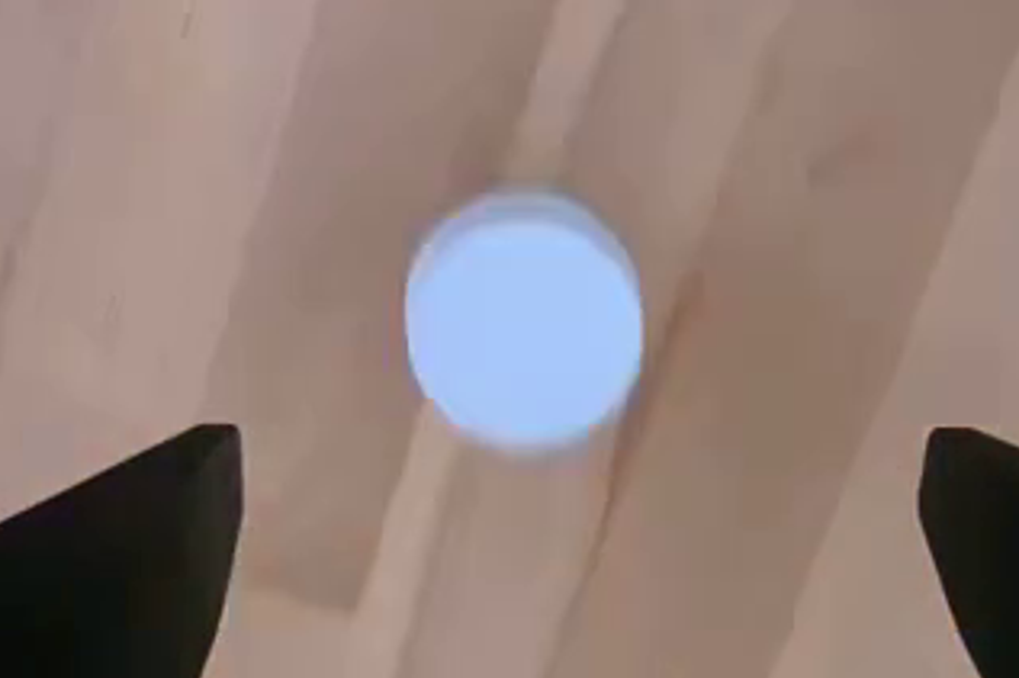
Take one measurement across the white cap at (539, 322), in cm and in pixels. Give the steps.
Physical size ≈ 3.6 cm
Edge pixels: (406, 322), (641, 322)
Apparent size = 641 - 406 = 235 px
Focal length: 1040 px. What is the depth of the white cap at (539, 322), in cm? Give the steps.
Distance from the camera = focal length * physical size / apparent size = 1040 * 3.6 / 235 = 15.9 cm
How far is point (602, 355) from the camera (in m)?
0.159
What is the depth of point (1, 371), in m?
0.234
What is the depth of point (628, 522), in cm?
23.2
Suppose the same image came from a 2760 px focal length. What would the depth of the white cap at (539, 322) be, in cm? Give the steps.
Distance from the camera = focal length * physical size / apparent size = 2760 * 3.6 / 235 = 42.3 cm
